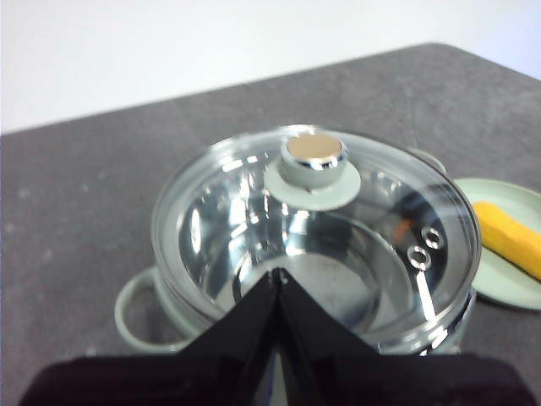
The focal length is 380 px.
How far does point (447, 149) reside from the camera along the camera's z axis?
618 mm

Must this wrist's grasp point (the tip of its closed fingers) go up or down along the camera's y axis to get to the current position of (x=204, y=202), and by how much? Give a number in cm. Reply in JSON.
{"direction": "up", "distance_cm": 2.8}

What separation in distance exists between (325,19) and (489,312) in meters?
0.696

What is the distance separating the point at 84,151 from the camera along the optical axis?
2.029 ft

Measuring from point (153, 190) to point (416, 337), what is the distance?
0.421 meters

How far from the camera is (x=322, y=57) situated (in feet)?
2.945

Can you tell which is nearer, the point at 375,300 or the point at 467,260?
the point at 467,260

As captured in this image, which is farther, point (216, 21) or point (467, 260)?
point (216, 21)

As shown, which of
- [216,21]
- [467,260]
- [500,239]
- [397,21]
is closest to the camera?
[467,260]

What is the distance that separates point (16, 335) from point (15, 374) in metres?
0.043

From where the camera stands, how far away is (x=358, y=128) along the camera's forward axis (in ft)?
2.200

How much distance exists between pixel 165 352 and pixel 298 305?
159mm

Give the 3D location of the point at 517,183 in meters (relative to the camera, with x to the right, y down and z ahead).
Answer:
(0.342, -0.028, 0.548)

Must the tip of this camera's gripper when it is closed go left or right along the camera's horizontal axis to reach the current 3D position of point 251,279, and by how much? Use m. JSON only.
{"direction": "left", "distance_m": 0.023}

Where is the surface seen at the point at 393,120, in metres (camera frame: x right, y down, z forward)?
(0.210, -0.150, 0.693)

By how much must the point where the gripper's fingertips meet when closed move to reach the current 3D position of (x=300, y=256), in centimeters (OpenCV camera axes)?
(2.2, 2.2, 22.0)

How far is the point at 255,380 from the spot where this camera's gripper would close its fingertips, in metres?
0.047

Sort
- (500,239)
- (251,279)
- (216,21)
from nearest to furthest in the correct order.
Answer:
(251,279) → (500,239) → (216,21)

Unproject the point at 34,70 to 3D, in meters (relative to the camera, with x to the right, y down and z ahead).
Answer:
(-0.399, -0.219, 0.634)

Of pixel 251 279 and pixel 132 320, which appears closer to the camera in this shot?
pixel 251 279

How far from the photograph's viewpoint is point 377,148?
35.9 centimetres

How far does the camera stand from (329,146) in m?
0.261

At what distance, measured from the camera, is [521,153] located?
1.990 feet

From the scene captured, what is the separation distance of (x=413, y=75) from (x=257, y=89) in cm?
34.9

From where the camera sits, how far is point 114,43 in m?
0.670

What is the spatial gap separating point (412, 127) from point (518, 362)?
428mm

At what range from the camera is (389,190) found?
13.70 inches
